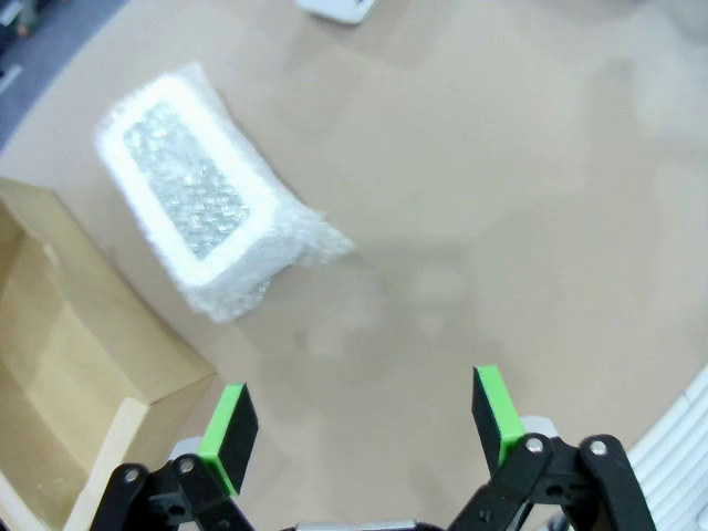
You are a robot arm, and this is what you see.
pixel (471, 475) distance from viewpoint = 24.7 cm.
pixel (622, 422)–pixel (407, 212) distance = 21.9 cm.
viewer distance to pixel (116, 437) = 18.2 cm.
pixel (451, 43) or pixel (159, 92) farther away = Pixel (451, 43).
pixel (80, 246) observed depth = 25.9 cm.
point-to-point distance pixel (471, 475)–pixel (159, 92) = 33.1 cm.
